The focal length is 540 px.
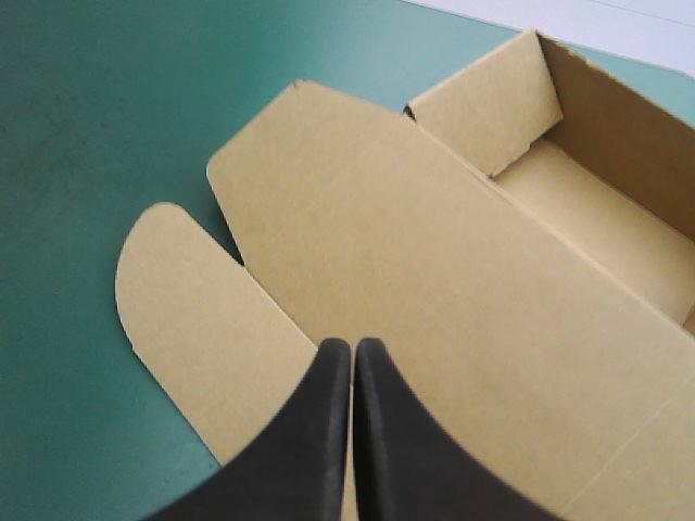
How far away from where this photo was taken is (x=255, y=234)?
1.400ft

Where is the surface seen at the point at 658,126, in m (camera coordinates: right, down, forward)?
(0.274, -0.096, 0.475)

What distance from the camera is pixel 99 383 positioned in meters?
0.386

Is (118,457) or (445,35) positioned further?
(445,35)

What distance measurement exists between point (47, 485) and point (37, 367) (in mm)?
83

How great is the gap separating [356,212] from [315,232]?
1.40 inches

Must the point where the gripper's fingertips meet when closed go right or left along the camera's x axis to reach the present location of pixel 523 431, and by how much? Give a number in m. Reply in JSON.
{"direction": "right", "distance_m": 0.106}

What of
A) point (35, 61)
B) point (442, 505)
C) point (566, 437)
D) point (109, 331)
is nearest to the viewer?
point (442, 505)

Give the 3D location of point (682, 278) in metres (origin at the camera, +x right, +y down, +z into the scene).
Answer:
(0.312, 0.040, 0.502)

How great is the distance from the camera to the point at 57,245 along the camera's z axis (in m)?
0.444

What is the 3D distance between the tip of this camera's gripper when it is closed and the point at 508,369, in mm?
245

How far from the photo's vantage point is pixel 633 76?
0.662 metres

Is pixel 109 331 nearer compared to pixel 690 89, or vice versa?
pixel 109 331

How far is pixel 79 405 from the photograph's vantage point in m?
0.376

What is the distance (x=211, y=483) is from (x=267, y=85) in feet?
1.845

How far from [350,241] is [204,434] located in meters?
0.169

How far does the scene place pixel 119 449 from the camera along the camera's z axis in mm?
364

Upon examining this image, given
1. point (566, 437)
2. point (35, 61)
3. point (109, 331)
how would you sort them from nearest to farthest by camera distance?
point (566, 437) → point (109, 331) → point (35, 61)

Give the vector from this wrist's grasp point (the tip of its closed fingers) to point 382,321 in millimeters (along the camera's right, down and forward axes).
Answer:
(24, 28, 250)

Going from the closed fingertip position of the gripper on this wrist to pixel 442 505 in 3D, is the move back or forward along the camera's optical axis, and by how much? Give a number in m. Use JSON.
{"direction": "back", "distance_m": 0.060}

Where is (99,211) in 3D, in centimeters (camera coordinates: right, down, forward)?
(-21.4, -2.1, 46.9)

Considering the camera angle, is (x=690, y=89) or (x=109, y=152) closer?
(x=109, y=152)

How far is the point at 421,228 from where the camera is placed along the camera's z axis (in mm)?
383

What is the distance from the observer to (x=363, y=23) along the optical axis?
673 millimetres

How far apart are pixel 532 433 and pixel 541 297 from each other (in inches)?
3.28

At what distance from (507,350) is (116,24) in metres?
0.543

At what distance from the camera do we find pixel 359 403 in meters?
0.098
